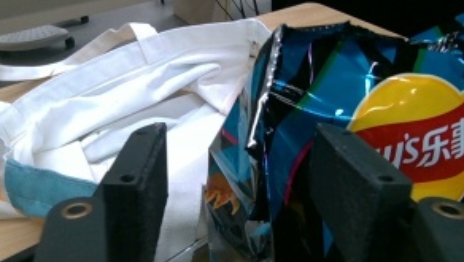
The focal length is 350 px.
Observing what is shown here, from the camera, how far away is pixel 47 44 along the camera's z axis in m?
1.75

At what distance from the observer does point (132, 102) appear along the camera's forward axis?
1.204ft

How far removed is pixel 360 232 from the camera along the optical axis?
0.255ft

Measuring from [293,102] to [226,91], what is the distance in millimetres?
311

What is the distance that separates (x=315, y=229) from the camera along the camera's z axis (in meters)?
0.10

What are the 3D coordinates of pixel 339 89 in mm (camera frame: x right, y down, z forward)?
(32, -12, 106)

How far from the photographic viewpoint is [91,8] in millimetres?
1392

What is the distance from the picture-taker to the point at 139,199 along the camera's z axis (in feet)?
0.24

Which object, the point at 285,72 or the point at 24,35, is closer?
the point at 285,72

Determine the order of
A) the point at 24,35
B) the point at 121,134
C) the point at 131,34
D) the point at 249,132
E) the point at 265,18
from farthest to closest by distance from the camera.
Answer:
the point at 24,35 → the point at 265,18 → the point at 131,34 → the point at 121,134 → the point at 249,132

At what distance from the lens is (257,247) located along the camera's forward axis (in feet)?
0.36

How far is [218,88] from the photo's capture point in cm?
40.8

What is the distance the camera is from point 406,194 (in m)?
0.07

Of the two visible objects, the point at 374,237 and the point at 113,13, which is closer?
the point at 374,237

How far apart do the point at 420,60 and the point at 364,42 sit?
0.02 meters

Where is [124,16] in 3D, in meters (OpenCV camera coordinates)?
(-0.699, -0.746, 2.191)

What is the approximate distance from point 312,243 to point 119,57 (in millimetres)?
331

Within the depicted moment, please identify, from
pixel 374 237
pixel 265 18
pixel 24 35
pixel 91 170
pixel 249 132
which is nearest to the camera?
pixel 374 237

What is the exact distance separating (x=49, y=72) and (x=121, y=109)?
0.20 meters

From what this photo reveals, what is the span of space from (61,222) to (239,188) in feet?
0.21

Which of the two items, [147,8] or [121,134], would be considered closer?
[121,134]

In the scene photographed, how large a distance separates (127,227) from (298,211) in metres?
0.05

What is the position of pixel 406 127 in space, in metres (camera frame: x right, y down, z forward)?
(0.054, -0.001, 0.112)
